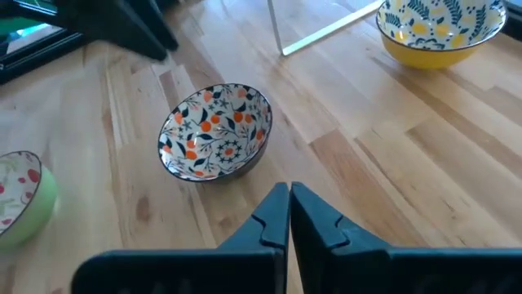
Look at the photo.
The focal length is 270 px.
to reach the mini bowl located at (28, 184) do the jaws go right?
No.
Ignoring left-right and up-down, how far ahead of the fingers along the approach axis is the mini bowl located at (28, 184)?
20.1 cm.
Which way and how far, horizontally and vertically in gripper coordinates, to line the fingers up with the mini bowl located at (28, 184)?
31.5 cm left and 10.5 cm down.
